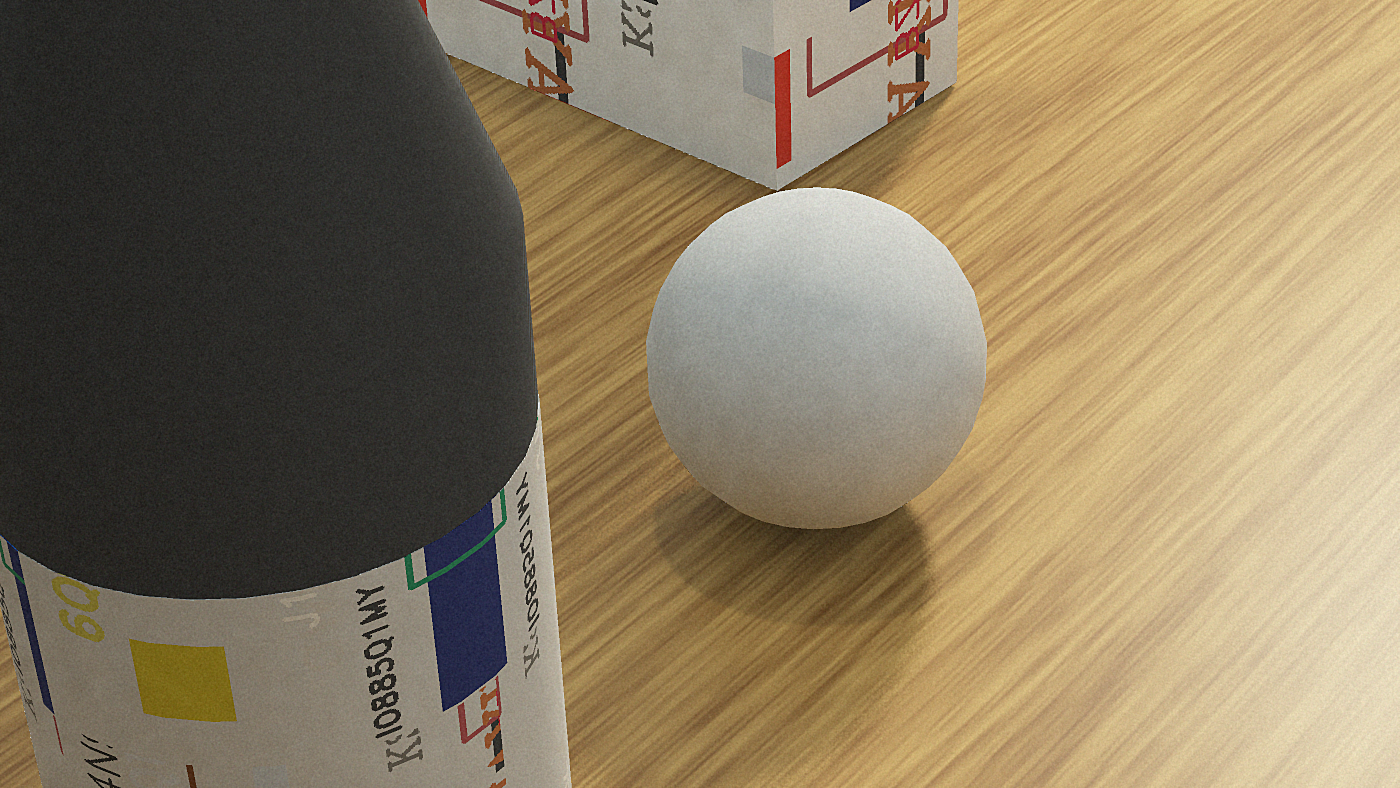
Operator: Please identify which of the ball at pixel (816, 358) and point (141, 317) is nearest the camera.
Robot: point (141, 317)
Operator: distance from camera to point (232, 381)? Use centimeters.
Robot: ~24.8 cm
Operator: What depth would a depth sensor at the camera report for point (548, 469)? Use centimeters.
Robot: ~47.3 cm
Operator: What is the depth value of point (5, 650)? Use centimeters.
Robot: ~43.7 cm
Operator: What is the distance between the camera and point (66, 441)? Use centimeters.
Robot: ~25.3 cm
